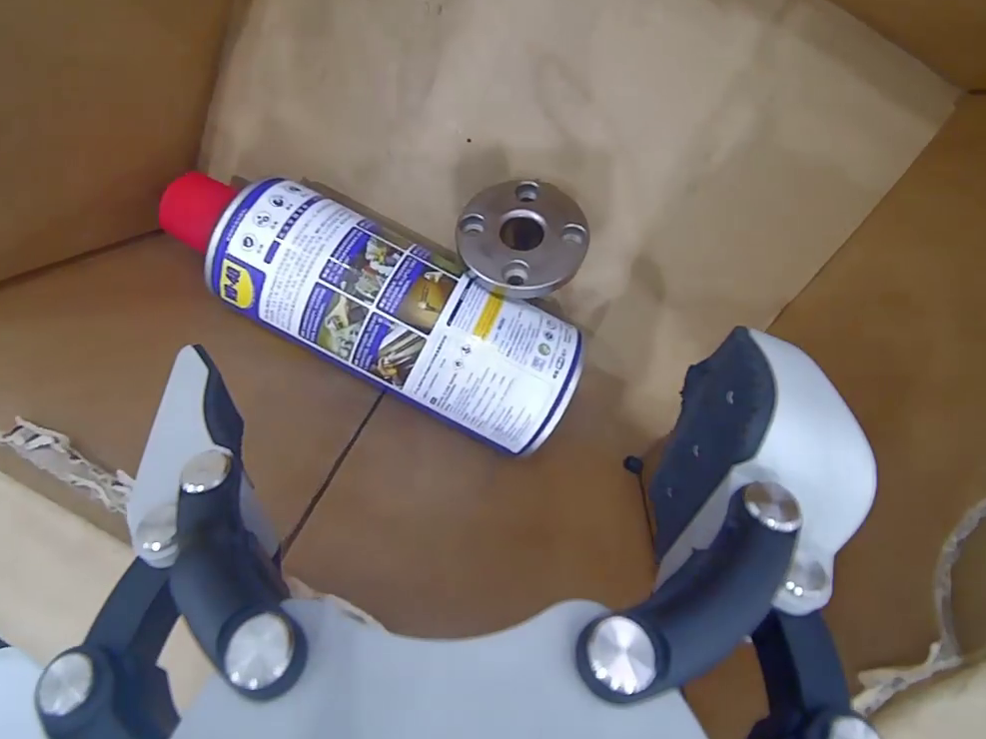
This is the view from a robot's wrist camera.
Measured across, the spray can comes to 2.3 inches.
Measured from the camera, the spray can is 7.3 inches away.
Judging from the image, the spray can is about 7.5 inches long.
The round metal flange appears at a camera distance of 8.0 inches.
